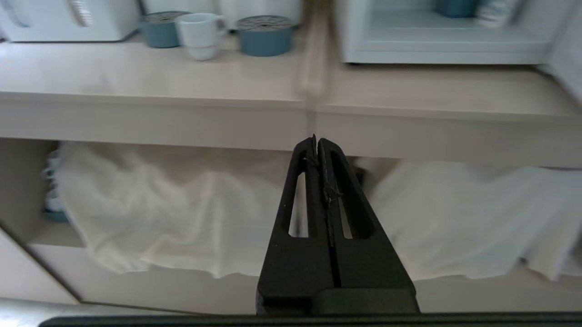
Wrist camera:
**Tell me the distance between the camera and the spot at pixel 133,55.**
60.7 centimeters

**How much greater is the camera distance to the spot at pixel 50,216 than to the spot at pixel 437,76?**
37.8 centimeters

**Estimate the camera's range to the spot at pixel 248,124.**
48.7 centimeters

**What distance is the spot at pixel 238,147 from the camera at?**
52.7 centimeters

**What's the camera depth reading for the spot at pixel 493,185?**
64.4 centimeters

